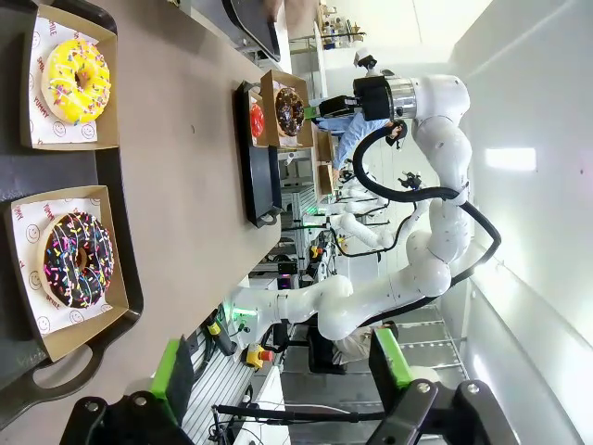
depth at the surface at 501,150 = 116 inches
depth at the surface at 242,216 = 33 inches
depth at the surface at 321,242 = 117 inches
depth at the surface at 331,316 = 39 inches
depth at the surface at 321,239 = 117 inches
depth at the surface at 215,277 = 27 inches
